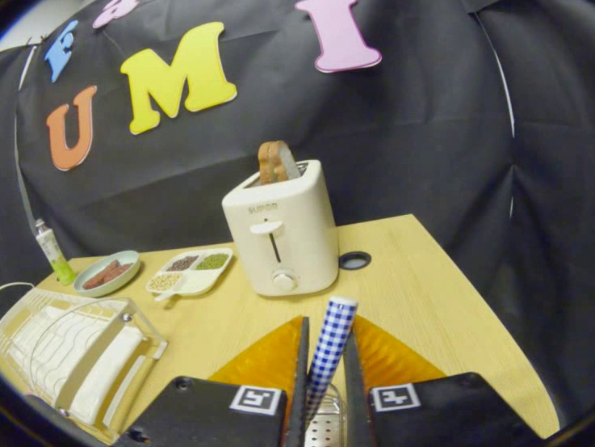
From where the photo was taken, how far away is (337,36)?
485mm

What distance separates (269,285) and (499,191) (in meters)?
0.70

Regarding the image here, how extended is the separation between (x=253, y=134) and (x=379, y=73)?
0.36m

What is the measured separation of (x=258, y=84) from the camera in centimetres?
55.3

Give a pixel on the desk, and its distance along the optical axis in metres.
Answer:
(446,299), 0.259 metres

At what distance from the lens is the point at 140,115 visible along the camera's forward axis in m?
0.58

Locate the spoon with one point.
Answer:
(328, 346)

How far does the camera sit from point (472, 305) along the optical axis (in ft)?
0.76

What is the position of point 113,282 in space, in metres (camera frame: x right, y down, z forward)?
(-0.401, 0.147, 0.440)

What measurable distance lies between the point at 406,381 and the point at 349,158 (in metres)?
0.60

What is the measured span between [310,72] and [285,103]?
0.364ft

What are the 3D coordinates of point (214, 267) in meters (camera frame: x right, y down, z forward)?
(-0.156, 0.093, 0.463)

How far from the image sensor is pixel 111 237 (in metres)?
0.72

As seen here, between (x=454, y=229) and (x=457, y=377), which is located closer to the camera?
(x=457, y=377)

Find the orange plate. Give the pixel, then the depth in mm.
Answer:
[393, 359], 88 mm

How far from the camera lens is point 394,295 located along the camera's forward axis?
297mm

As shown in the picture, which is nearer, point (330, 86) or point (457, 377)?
point (457, 377)

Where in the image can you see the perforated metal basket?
(321, 443)

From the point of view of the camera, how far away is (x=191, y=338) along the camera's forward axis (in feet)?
0.99

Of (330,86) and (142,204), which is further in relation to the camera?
(142,204)

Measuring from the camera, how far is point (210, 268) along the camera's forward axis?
1.512 ft

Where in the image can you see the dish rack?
(75, 355)

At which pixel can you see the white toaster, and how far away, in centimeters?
[283,238], 30.9 centimeters
